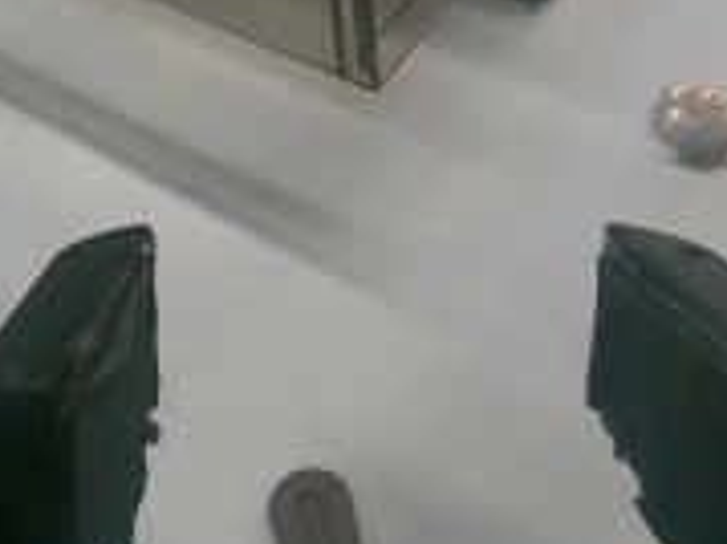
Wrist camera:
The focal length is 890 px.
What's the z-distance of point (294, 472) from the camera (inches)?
Looks like 6 inches.

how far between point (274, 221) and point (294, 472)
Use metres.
Around 0.05 metres, point to point.

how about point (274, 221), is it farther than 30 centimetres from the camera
no

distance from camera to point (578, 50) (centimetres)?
I'd estimate 20 centimetres.

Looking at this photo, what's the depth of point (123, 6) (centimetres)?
Close to 22 centimetres.

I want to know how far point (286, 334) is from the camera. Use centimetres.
It's 16 centimetres away.

